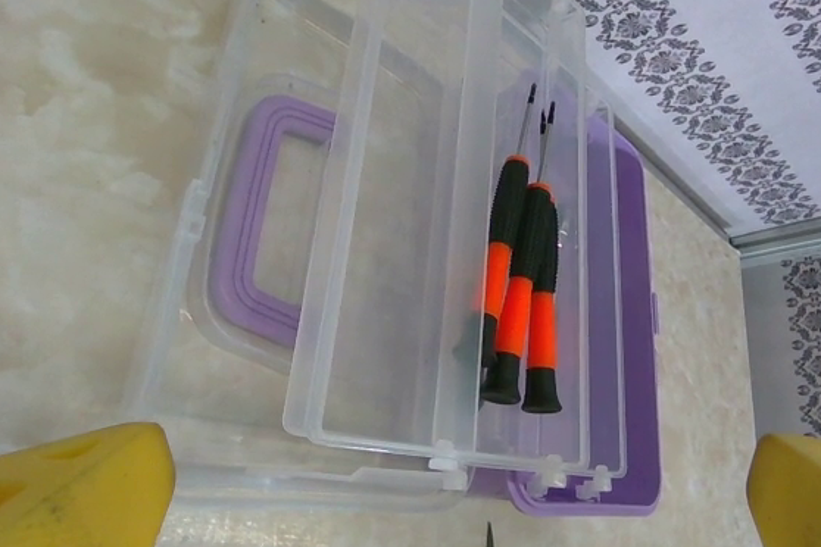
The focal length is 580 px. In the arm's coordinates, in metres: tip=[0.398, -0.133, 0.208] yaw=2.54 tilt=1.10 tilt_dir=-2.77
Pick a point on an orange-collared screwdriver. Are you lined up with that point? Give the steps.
Orange-collared screwdriver: pixel (514, 175)
Spot straight below the gripper: (85, 462)
Gap right in the picture ≈ 0.103 m
Gap up in the picture ≈ 0.117 m
Picture right, in the arm's axes = (cos(yaw), sin(yaw)) = (cos(2.54), sin(2.54)) = (-0.824, 0.566)
Picture up, in the arm's axes = (-sin(yaw), cos(yaw)) = (-0.566, -0.824)
Move = gap right × picture right + gap up × picture up = 0.103 × (-0.824, 0.566) + 0.117 × (-0.566, -0.824) = (-0.151, -0.038) m
Goal = tip + move = (0.398, -0.133) + (-0.151, -0.038) = (0.247, -0.171) m
Length of the move = √((-0.151)² + (-0.038)²) = 0.156 m
Lined up (within 0.02 m)? 0.156 ≥ 0.02, so no
